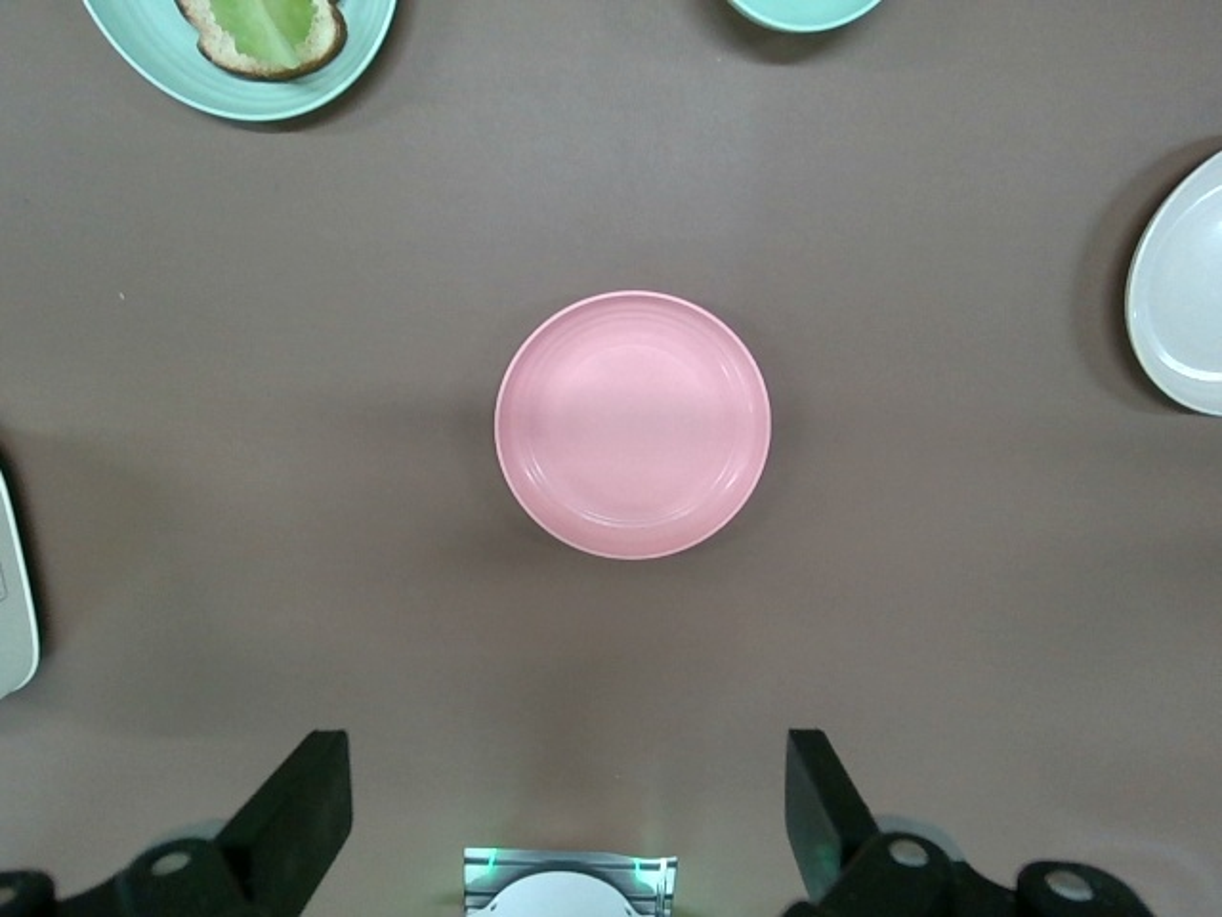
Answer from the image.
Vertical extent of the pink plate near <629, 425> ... 19 mm
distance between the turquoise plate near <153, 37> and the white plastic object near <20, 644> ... 466 mm
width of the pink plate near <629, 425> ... 197 mm
